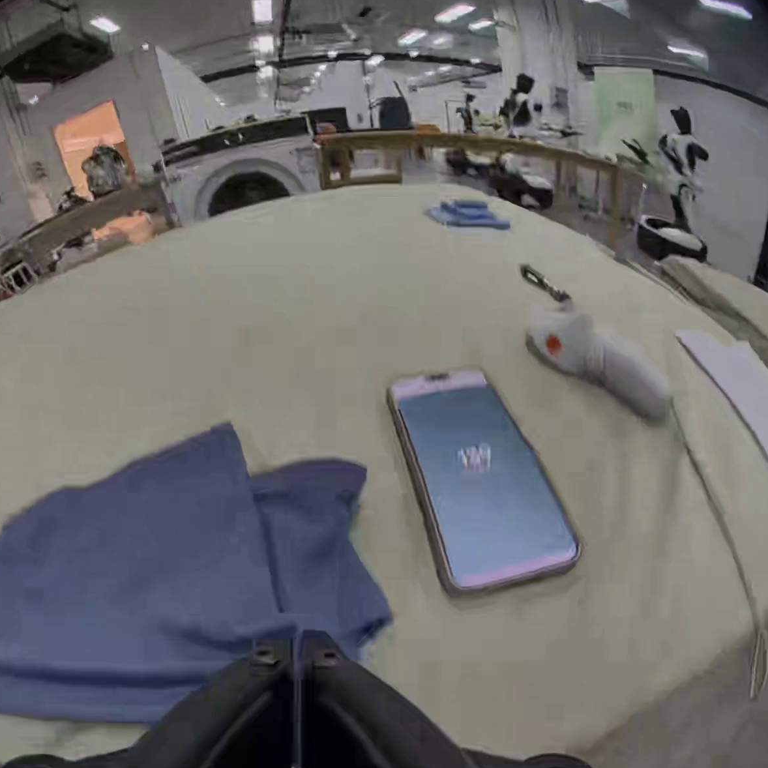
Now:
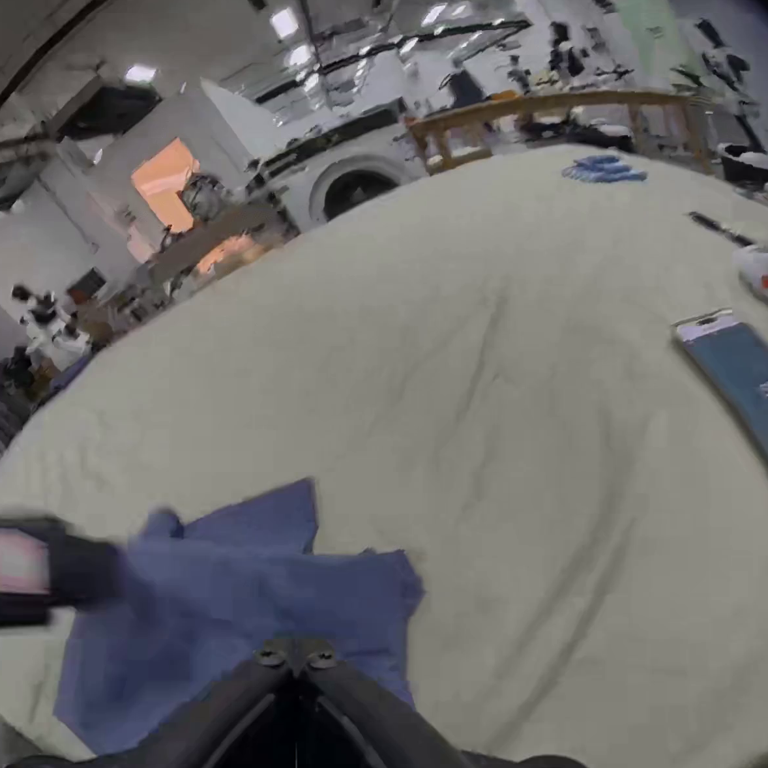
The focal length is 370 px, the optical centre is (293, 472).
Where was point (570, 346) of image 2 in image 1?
[282, 389]
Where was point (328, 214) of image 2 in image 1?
[211, 211]
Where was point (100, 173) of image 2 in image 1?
[27, 121]
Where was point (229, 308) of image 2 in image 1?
[70, 301]
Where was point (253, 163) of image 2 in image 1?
[167, 143]
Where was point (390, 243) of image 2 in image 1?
[218, 260]
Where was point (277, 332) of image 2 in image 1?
[86, 338]
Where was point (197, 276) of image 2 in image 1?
[82, 249]
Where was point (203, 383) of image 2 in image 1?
[17, 379]
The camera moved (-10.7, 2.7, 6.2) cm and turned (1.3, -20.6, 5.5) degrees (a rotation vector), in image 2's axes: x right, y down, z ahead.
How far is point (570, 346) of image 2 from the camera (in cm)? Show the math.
Same point in image 1: (282, 389)
Lens distortion: too large to triangulate
Depth by eye: about 20.0 cm
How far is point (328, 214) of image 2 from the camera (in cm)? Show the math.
Same point in image 1: (211, 211)
Lens distortion: too large to triangulate
Depth by eye: about 129.9 cm
